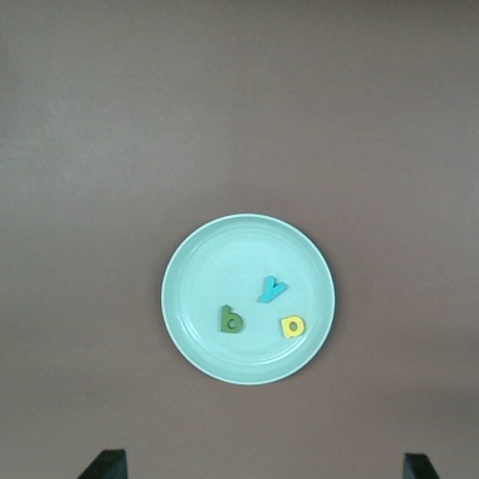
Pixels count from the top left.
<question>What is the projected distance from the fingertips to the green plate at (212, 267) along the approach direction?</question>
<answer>About 395 millimeters.</answer>
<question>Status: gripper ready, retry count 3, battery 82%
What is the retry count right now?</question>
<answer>3 retries</answer>
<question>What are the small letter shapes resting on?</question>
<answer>They are resting on a round, pale turquoise plate.</answer>
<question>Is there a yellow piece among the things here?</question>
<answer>Yes, there is.</answer>
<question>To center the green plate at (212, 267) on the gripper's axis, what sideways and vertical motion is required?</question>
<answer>Left by 88 millimeters; up by 44 millimeters.</answer>
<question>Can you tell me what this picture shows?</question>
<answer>A pale turquoise plate holding blue, green and yellow letter shapes sits on a plain brownish-grey surface, with two dark gripper tips at the bottom edge.</answer>
